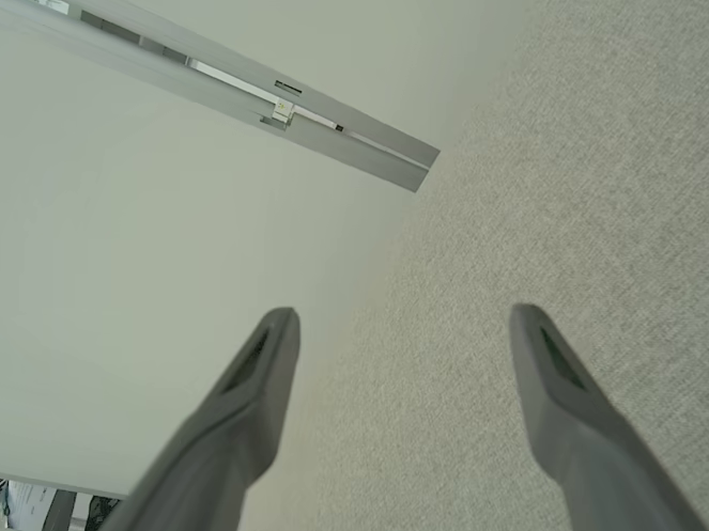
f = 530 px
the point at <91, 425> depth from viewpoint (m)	1.096
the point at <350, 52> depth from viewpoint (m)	0.695
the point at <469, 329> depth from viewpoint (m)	0.288
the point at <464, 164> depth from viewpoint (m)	0.382
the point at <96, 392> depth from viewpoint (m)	1.041
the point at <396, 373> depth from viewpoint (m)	0.360
